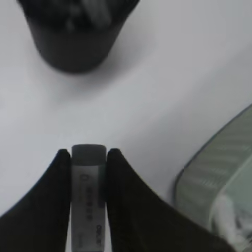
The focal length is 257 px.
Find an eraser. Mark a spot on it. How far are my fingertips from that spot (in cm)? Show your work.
Where the fingertips would meet: pixel (89, 170), depth ~ 12.1 cm
Eraser: pixel (88, 194), depth ~ 10.8 cm
Ahead = object depth - fingertip depth = 10.8 - 12.1 = -1.3 cm
Right of the fingertips ~ 0.0 cm
Down from the fingertips ~ 0.8 cm
Straight-line distance = sqrt(ahead**2 + right**2 + down**2) = sqrt((-1.3)**2 + 0.0**2 + 0.8**2) = 1.5 cm
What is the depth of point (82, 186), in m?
0.107
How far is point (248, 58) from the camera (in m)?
0.240
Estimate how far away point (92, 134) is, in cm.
23.3
